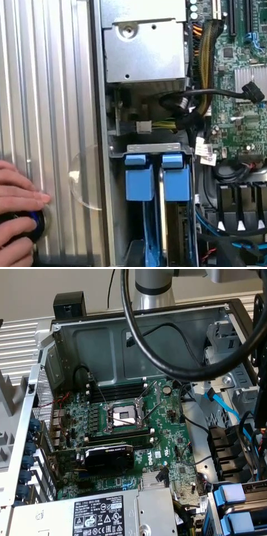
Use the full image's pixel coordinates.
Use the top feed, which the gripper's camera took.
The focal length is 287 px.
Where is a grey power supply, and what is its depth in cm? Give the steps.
Location: (138, 36)
Opposite edges: (101, 23), (185, 20)
Size in the image = √((185 − 101)² + (23 − 20)²) = 84 px
True size ≈ 6.5 cm
Depth = focal length × true size ÷ size in the image = 287 × 6.5 ÷ 84 = 22.2 cm
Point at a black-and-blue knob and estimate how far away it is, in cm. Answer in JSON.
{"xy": [38, 229], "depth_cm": 39.0}
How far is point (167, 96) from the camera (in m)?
0.301
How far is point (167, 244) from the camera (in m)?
0.247
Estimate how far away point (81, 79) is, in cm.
40.3
